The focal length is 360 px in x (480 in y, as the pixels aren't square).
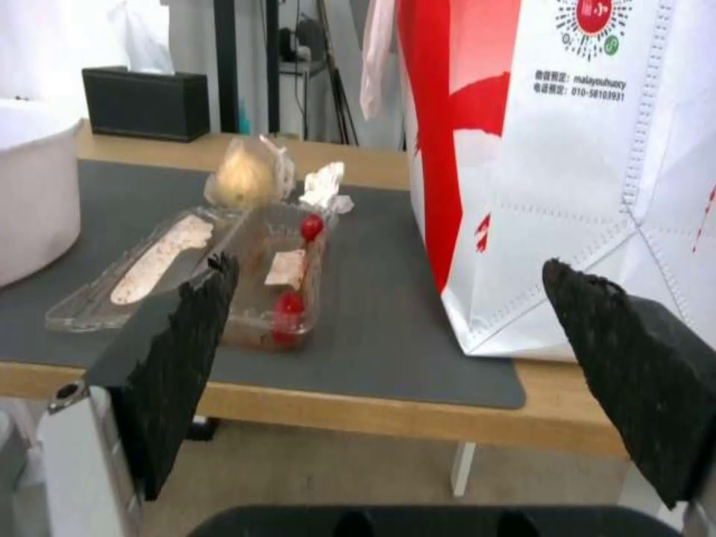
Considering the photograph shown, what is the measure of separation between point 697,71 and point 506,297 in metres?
0.159

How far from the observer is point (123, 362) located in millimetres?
76

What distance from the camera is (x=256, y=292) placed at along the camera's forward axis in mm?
352

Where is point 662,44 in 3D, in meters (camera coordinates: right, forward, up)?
(0.195, 0.229, 0.107)

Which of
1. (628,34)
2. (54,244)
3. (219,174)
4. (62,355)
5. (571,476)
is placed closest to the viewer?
(628,34)

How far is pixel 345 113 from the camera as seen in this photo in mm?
2774

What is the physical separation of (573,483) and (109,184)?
1.428 meters

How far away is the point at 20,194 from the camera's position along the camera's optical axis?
33.3cm

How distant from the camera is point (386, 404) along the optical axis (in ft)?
0.867

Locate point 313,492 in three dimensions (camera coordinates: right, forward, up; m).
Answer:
(-0.135, 1.114, -0.519)

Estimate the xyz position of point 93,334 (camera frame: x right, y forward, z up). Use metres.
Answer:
(-0.222, 0.304, -0.042)

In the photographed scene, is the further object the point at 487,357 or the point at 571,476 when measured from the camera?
the point at 571,476

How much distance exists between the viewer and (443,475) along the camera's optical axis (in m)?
1.204

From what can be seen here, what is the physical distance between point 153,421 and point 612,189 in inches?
11.31

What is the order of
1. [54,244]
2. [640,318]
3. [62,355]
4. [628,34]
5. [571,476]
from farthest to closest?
[571,476], [54,244], [62,355], [628,34], [640,318]

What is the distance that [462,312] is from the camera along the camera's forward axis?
0.974 ft

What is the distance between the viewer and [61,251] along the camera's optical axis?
387 mm

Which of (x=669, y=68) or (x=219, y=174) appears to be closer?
(x=669, y=68)

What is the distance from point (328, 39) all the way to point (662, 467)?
2.836 metres

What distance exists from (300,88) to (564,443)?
189.1 centimetres

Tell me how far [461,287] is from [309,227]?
0.607 ft

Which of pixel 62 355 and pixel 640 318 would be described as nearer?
pixel 640 318

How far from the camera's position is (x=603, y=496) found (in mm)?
1181
